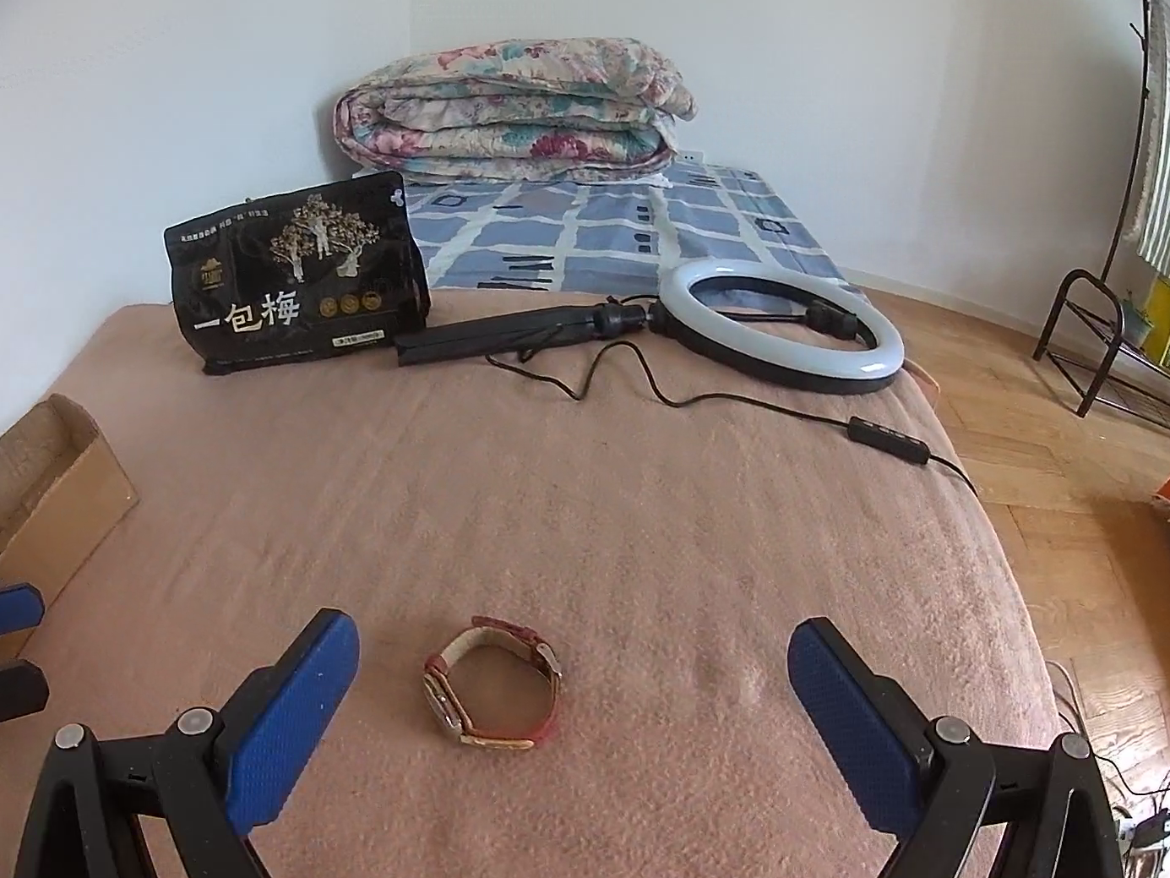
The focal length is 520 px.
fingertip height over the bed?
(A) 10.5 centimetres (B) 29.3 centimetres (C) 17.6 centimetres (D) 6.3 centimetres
A
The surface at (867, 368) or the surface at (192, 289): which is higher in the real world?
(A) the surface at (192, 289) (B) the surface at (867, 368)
A
